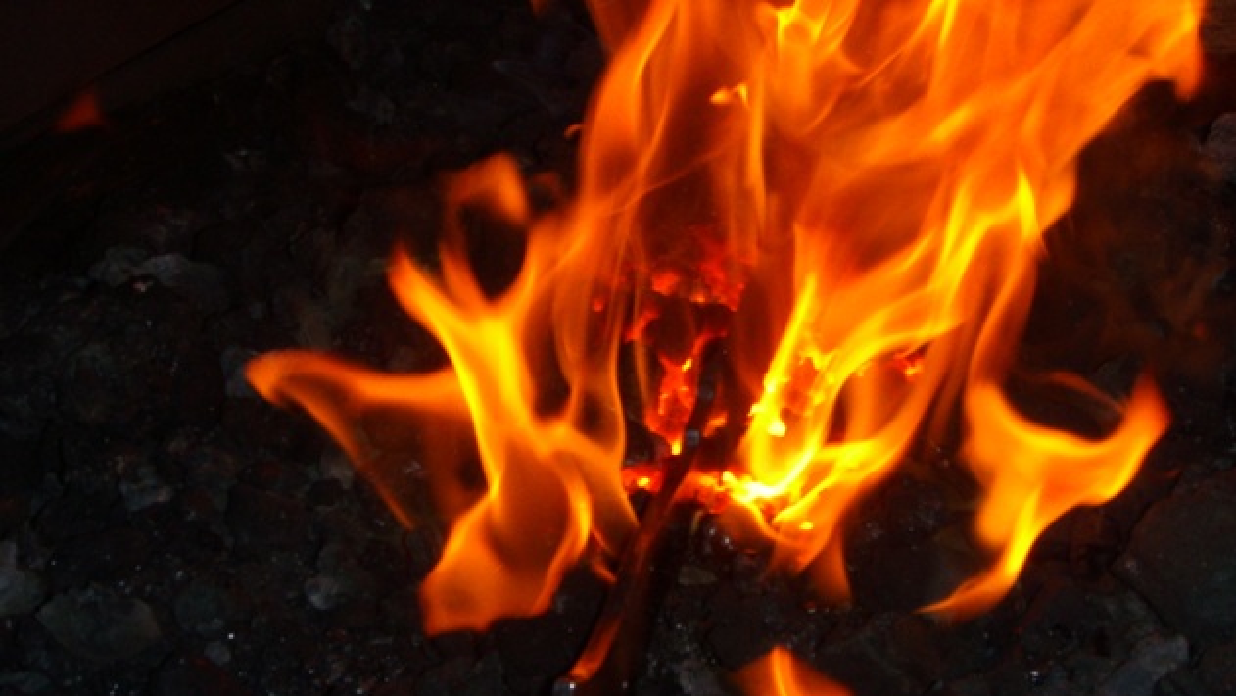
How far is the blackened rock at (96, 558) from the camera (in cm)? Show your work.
Opposite edges: (50, 575), (153, 542)
True span ≈ 5.9 cm
Span in pixels = √((153 - 50)² + (575 - 542)²) = 108 px
Focal length ≈ 1510 px
Depth = focal length × true span / span in pixels = 1510 × 5.9 / 108 = 82.5 cm
